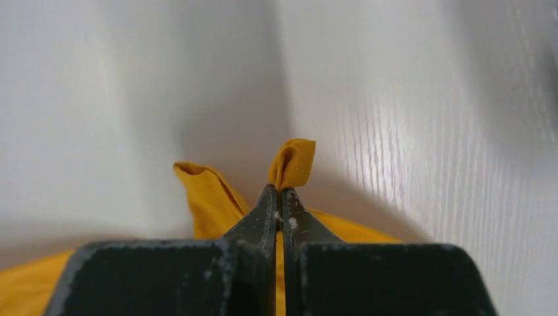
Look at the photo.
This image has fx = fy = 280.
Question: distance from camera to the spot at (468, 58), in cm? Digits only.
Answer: 18.4

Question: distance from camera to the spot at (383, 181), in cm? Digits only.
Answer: 20.7

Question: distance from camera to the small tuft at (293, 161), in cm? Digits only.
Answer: 14.7

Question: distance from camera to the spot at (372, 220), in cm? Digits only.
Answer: 21.4

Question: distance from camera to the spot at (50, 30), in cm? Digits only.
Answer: 20.1

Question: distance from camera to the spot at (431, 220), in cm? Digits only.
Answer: 21.1

